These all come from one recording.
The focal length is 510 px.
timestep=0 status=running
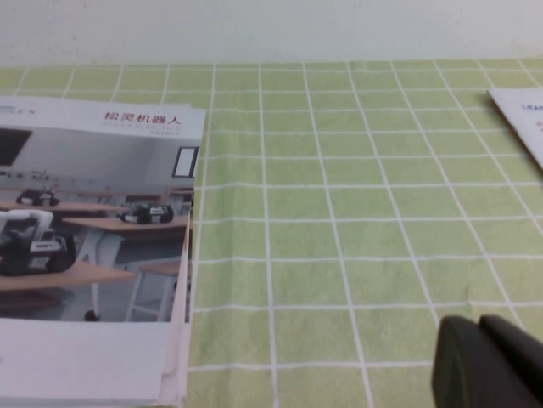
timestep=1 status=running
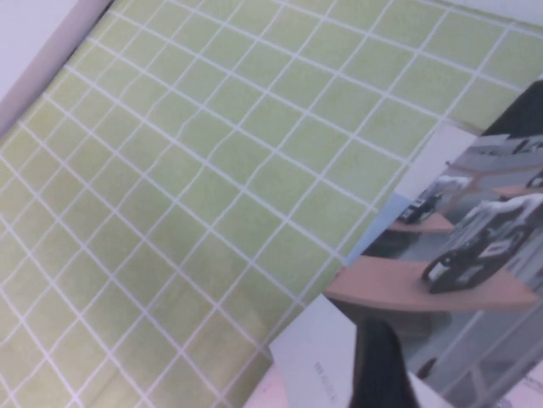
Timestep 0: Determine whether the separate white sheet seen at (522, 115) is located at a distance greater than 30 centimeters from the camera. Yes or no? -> yes
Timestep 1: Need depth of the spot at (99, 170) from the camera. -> The spot at (99, 170) sits about 45.2 centimeters away.
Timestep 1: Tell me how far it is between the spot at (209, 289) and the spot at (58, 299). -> Around 13.7 centimeters, point to point.
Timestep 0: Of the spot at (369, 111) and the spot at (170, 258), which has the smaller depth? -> The spot at (170, 258) is nearer.
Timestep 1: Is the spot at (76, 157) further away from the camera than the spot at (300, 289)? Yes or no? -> yes
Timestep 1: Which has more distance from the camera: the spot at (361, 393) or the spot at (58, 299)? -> The spot at (58, 299) sits farther back.
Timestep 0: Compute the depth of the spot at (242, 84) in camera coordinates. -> Around 52.7 centimeters.
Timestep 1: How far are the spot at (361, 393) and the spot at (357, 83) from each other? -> 32.5 centimeters or so.
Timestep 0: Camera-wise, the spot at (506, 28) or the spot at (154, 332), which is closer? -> The spot at (154, 332).
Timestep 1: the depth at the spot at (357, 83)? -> Close to 38.0 centimeters.
